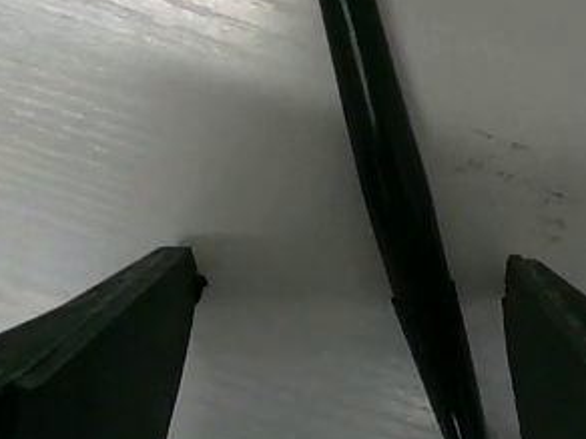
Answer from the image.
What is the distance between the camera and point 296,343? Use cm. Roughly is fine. 16 centimeters
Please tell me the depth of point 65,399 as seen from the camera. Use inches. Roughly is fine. 4 inches
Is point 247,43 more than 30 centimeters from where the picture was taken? No
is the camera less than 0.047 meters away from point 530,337 No
